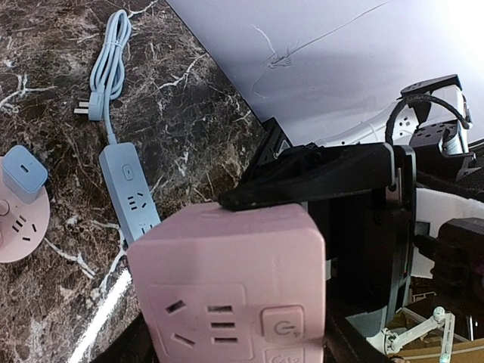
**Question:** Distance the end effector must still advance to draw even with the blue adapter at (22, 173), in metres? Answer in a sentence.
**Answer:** In the pointing direction, the distance still to close between the jaws and the blue adapter at (22, 173) is 0.089 metres.

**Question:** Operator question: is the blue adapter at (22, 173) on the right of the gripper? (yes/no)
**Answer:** No.

